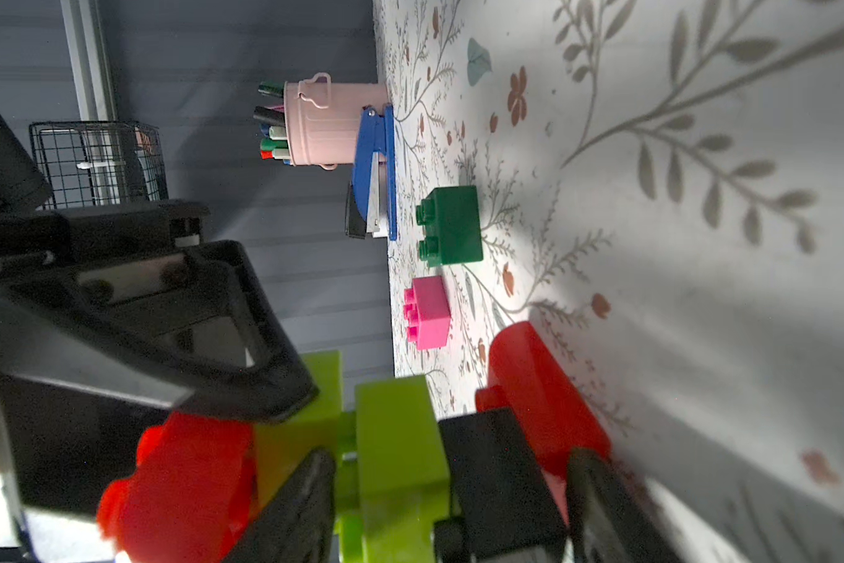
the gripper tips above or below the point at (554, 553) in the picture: Above
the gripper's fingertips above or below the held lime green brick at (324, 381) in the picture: Below
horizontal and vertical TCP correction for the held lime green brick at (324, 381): Left: 4 cm, up: 1 cm
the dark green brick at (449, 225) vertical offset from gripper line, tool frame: Up: 1 cm
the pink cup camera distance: 47 cm
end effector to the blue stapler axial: 37 cm
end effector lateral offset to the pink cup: Left: 15 cm
